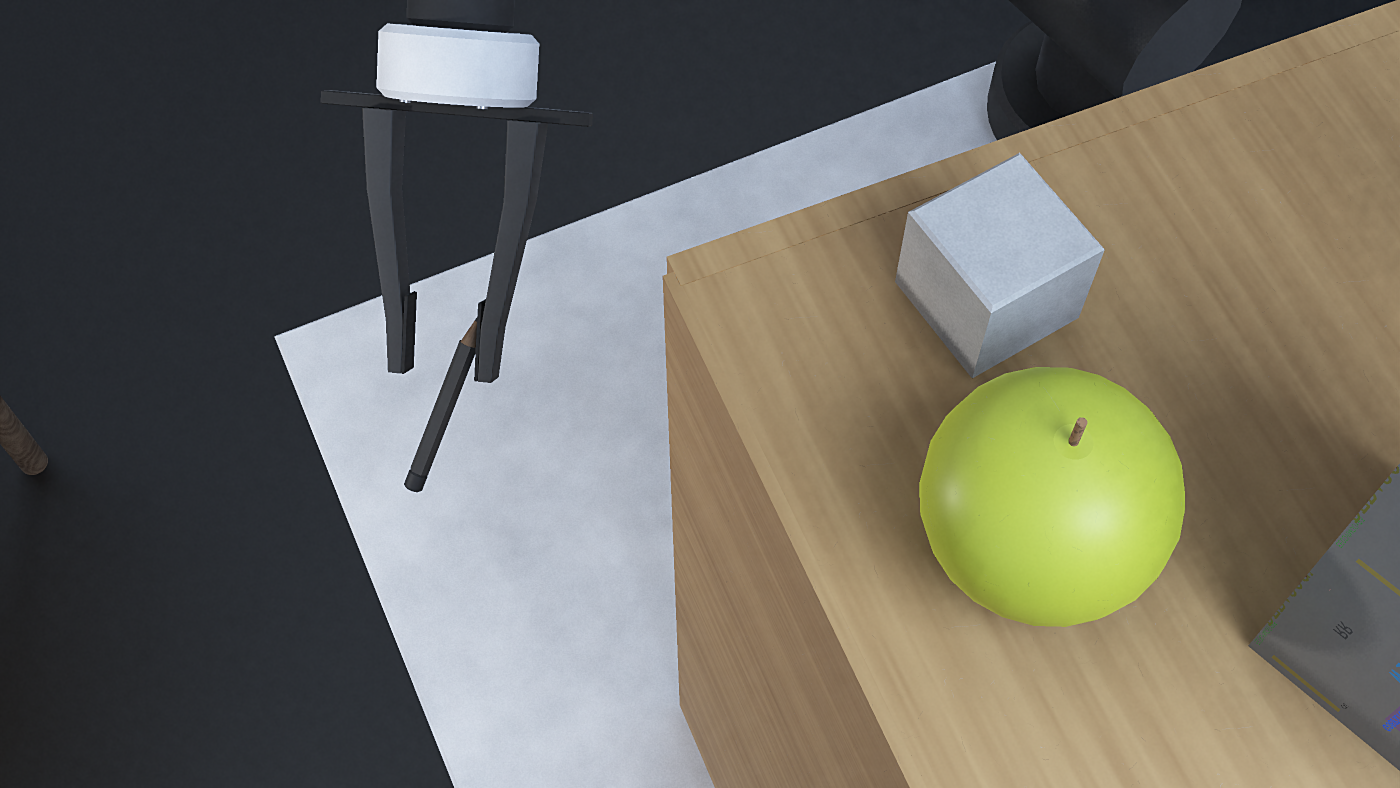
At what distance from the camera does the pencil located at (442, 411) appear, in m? 0.764 metres.
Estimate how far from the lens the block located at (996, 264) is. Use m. 0.448 metres.
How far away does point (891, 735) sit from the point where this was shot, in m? 0.426 metres.
